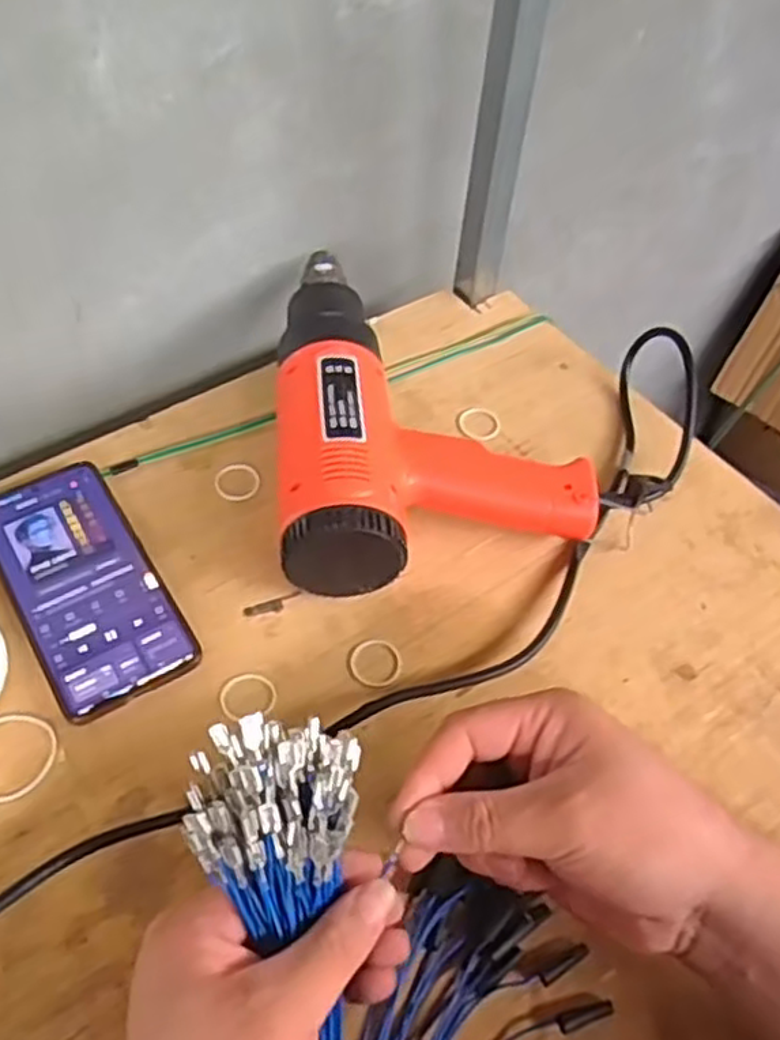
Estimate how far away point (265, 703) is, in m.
0.461
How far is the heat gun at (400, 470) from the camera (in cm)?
56.0
